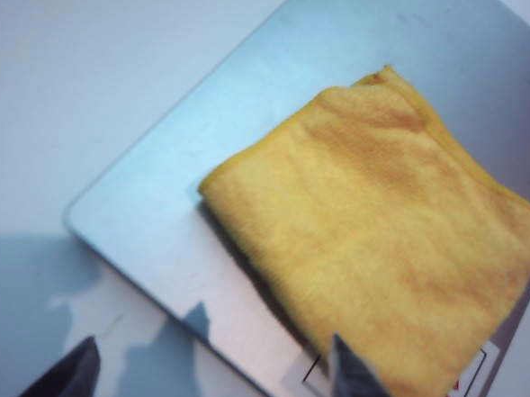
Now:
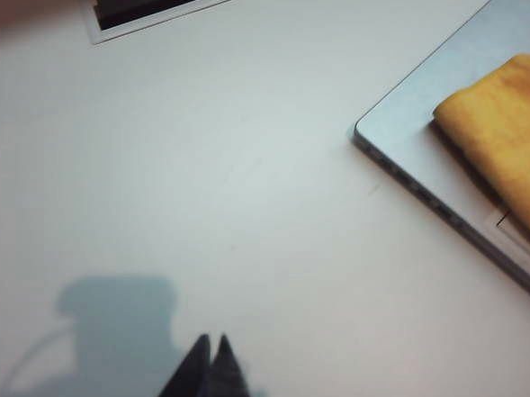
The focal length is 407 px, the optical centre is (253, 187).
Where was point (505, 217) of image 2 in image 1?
[314, 366]
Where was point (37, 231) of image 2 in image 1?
out of view
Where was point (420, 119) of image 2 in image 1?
[186, 195]
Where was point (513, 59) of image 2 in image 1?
[321, 96]
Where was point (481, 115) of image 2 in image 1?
[271, 201]
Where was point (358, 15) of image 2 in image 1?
[97, 2]
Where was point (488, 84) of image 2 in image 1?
[284, 138]
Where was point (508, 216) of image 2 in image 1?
[318, 365]
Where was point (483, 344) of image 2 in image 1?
out of view
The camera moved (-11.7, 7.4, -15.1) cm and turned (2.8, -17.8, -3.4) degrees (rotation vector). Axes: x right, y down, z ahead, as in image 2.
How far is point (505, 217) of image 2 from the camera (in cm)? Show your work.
Same point in image 1: (314, 366)
Lens distortion: small
With the camera's turn undone = (314, 366) rotated by (-2.8, 17.8, 3.4) degrees = (444, 418)
Disparity in y = 418 - 217 = 201 px
Pixels from centre = 418 - 187 = 231 px
Depth = (focal length * move down - pixels from centre * move ahead) / disparity = (407 * 7.4 - 231 * (-15.1)) / 201 = (3011.8 - (-3488.1)) / 201 = 6499.9 / 201 = 32.3 cm
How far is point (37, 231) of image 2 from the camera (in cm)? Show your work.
Same point in image 1: out of view, so can't triangulate
Depth by eye ~ 36.5 cm
